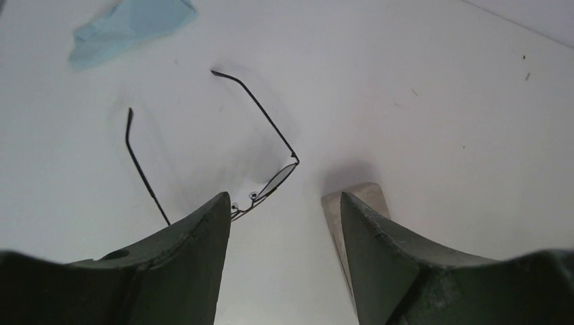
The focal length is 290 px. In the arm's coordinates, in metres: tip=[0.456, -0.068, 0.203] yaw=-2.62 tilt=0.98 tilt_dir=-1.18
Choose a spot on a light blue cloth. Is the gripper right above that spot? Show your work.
Light blue cloth: pixel (138, 20)
Going straight down, the gripper lands at: (255, 194)
Error right in the image ≈ -0.130 m
Error up in the image ≈ 0.189 m
Image right, in the arm's axes = (cos(yaw), sin(yaw)) = (cos(-2.62), sin(-2.62)) = (-0.867, -0.498)
Image up, in the arm's axes = (-sin(yaw), cos(yaw)) = (0.498, -0.867)
Move = error right × image right + error up × image up = -0.130 × (-0.867, -0.498) + 0.189 × (0.498, -0.867) = (0.207, -0.099) m
Target = tip + move = (0.456, -0.068) + (0.207, -0.099) = (0.663, -0.167) m
Distance to move = √(0.207² + (-0.099)²) = 0.229 m
Lined up (within 0.02 m)? 0.229 ≥ 0.02, so no
